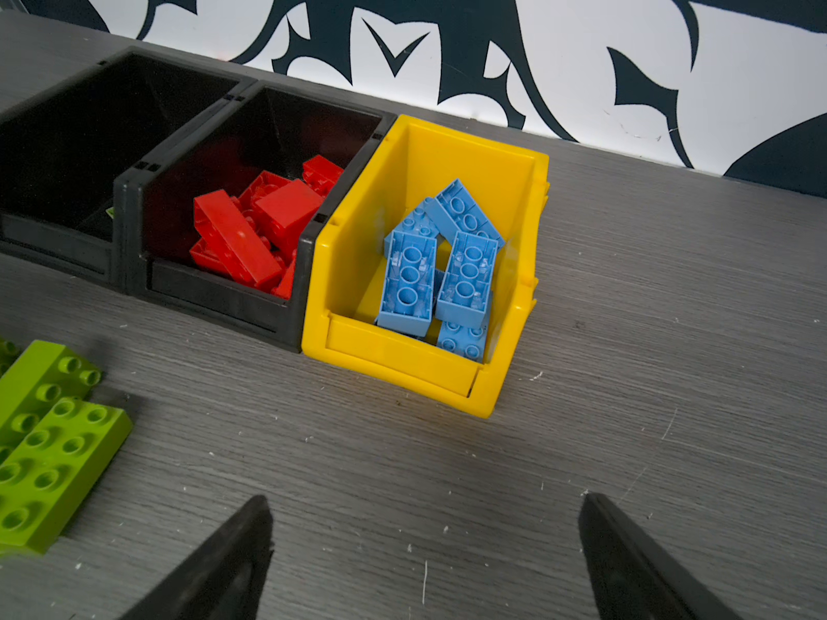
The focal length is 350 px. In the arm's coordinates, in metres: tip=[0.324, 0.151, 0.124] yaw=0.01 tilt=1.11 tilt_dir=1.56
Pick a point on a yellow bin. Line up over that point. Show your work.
Yellow bin: pixel (416, 370)
Where the gripper would land: (419, 551)
Gap right in the picture: about -0.003 m
Gap up in the picture: about 0.081 m
Picture right, in the arm's axes = (cos(yaw), sin(yaw)) = (cos(0.01), sin(0.01)) = (1.000, 0.010)
Picture up, in the arm's axes = (-sin(yaw), cos(yaw)) = (-0.010, 1.000)
Move = gap right * picture right + gap up * picture up = -0.003 * (1.000, 0.010) + 0.081 * (-0.010, 1.000) = (-0.004, 0.081) m
Goal = tip + move = (0.324, 0.151) + (-0.004, 0.081) = (0.320, 0.232) m
Length of the move = sqrt((-0.004)^2 + 0.081^2) = 0.081 m
Already lined up (within 0.02 m)? 0.081 >= 0.02, so no
